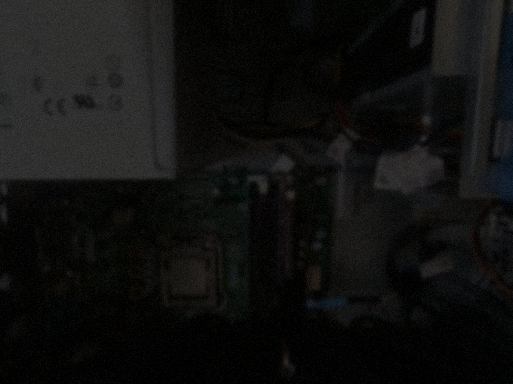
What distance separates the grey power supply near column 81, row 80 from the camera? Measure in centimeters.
It's 11.1 centimetres away.
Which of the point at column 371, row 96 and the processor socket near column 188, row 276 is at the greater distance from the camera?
My answer is the processor socket near column 188, row 276.
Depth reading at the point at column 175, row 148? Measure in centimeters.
Maybe 11.6 centimetres.
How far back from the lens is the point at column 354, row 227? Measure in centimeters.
28.5 centimetres from the camera.
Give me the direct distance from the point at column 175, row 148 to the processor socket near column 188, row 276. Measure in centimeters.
Just about 17.6 centimetres.
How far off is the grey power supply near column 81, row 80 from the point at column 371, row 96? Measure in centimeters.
~14.0 centimetres
